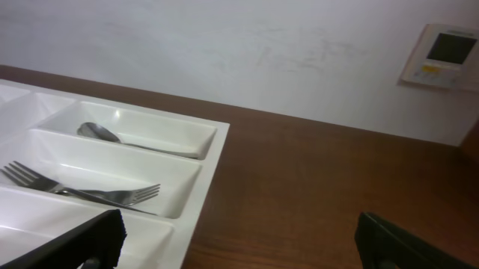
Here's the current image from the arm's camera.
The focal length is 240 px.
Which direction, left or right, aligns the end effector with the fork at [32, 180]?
left
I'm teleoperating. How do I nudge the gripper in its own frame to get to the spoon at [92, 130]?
24.4cm to the left / 9.1cm down / 29.4cm forward
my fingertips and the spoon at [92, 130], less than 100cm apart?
yes
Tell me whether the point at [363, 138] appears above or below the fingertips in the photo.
above
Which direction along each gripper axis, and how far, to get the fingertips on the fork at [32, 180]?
25.5cm to the left / 10.5cm down / 17.3cm forward
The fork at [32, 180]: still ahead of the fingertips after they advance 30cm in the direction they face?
no
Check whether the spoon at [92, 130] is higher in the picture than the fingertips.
yes
